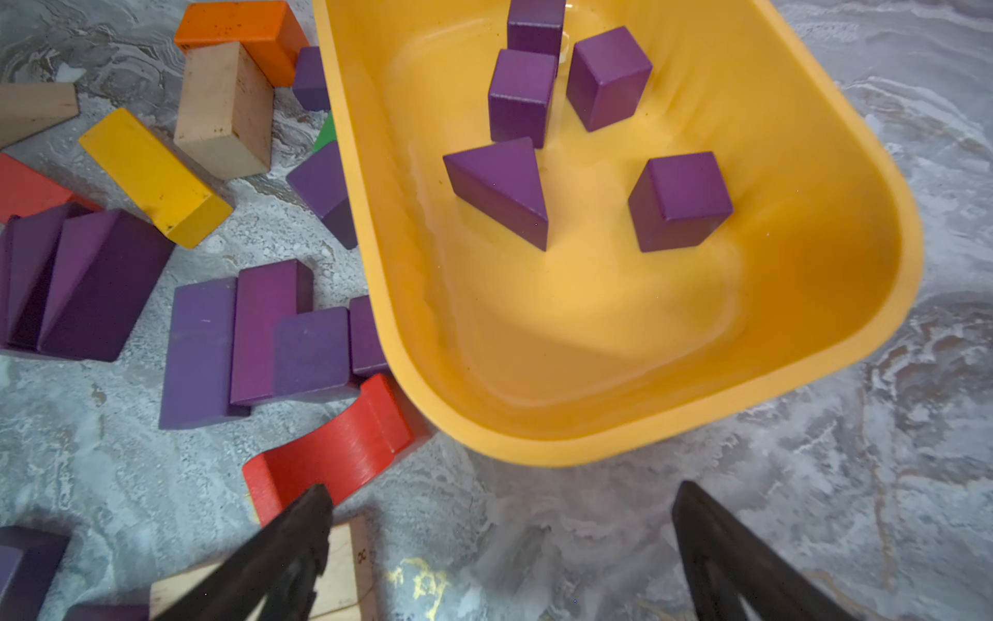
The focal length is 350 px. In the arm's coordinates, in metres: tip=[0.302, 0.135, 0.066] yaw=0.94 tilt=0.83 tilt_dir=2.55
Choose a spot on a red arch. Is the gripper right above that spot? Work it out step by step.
Red arch: at (332, 456)
Going straight down, the gripper lands at: (503, 484)
Offset right in the picture: about -0.069 m
Offset up in the picture: about 0.009 m
Picture right, in the arm's axes = (cos(yaw), sin(yaw)) = (cos(0.94), sin(0.94)) = (0.590, 0.808)
Picture up, in the arm's axes = (-sin(yaw), cos(yaw)) = (-0.808, 0.590)
Move = offset right * picture right + offset up * picture up = -0.069 * (0.590, 0.808) + 0.009 * (-0.808, 0.590) = (-0.048, -0.050) m
New position = tip + move = (0.302, 0.135) + (-0.048, -0.050) = (0.254, 0.085) m
Distance to move = sqrt((-0.048)^2 + (-0.050)^2) = 0.069 m
Lined up (within 0.02 m)? 0.069 >= 0.02, so no
